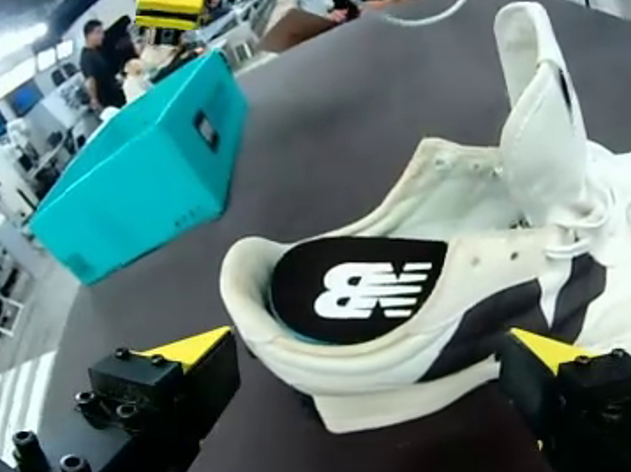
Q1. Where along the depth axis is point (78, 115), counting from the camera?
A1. Point (78, 115) sits 481.2 centimeters from the camera.

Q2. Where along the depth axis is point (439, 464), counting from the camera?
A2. Point (439, 464) sits 16.8 centimeters from the camera.

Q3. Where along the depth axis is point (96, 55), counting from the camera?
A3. Point (96, 55) sits 304.2 centimeters from the camera.

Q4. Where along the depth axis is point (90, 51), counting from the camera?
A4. Point (90, 51) sits 300.8 centimeters from the camera.

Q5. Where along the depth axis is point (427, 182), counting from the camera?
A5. Point (427, 182) sits 16.9 centimeters from the camera.

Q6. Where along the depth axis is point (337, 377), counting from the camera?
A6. Point (337, 377) sits 16.0 centimeters from the camera.

